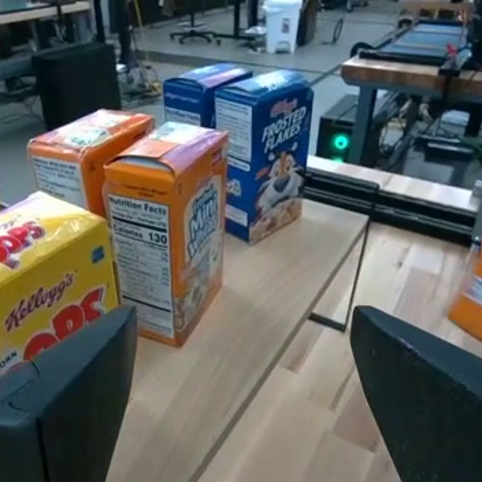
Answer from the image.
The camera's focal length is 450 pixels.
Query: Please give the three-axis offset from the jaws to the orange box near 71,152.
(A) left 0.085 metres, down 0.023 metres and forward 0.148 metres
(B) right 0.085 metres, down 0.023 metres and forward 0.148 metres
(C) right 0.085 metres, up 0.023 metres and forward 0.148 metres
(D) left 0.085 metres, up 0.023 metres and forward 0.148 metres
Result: (D) left 0.085 metres, up 0.023 metres and forward 0.148 metres
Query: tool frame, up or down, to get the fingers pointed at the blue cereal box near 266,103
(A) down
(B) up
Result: (B) up
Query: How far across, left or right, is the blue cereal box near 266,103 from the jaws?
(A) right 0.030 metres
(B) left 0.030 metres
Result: (A) right 0.030 metres
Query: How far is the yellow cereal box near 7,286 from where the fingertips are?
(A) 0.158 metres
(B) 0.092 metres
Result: (B) 0.092 metres
